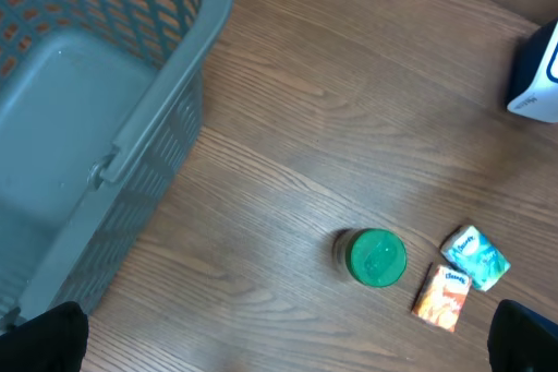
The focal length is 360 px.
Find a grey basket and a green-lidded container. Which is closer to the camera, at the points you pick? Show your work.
Grey basket: at (63, 126), depth ≈ 46.3 cm
Green-lidded container: at (368, 249), depth ≈ 39.5 cm
Depths: 39.5 < 46.3
Closer to the camera: green-lidded container
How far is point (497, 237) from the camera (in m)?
0.498
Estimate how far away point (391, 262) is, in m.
0.396
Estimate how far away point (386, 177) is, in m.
0.493
